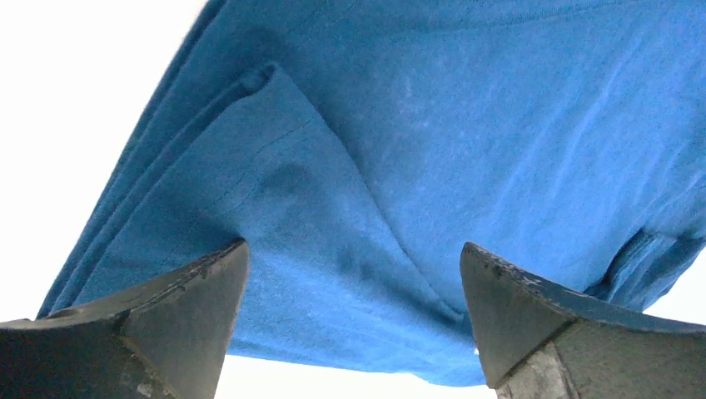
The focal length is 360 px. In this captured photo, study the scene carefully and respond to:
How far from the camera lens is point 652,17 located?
186 mm

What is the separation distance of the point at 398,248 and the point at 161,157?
0.121 metres

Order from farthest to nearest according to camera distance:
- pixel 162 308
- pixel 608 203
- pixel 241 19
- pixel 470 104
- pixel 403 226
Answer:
1. pixel 608 203
2. pixel 403 226
3. pixel 470 104
4. pixel 241 19
5. pixel 162 308

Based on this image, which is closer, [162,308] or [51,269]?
[162,308]

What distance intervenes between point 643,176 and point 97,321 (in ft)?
1.156

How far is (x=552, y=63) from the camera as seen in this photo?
0.173 m

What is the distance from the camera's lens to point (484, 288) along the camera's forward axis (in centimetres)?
11.8

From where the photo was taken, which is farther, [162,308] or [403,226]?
[403,226]

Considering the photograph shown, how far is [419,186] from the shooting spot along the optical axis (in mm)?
176

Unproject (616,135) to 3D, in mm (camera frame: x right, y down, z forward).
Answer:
(174, -45, 235)

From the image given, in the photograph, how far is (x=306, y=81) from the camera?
0.418 ft

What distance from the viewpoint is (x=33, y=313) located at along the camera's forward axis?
0.126 metres

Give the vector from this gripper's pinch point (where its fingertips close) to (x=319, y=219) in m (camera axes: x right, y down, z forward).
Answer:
(-0.013, -0.012, 0.003)

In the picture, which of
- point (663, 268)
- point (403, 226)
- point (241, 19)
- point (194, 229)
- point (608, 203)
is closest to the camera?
point (241, 19)

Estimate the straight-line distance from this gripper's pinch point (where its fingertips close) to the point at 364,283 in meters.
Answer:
0.042

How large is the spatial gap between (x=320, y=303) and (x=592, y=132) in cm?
19.5

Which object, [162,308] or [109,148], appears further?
[109,148]

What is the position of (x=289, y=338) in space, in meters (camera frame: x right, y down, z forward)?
(-0.034, 0.071, 0.186)

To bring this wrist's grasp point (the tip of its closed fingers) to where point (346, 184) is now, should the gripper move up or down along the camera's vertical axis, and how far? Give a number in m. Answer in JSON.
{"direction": "up", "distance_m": 0.027}

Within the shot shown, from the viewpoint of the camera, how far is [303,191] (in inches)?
5.56

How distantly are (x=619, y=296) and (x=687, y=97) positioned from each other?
23.6cm

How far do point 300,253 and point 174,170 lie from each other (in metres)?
0.061

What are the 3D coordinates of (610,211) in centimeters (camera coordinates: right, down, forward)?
(20.8, 0.7, 28.8)

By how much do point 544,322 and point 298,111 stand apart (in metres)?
0.097

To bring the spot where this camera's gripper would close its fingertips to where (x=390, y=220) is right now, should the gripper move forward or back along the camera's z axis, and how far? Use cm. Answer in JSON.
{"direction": "forward", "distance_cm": 3.0}

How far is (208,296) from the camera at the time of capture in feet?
0.362

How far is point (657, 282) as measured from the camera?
0.412 meters
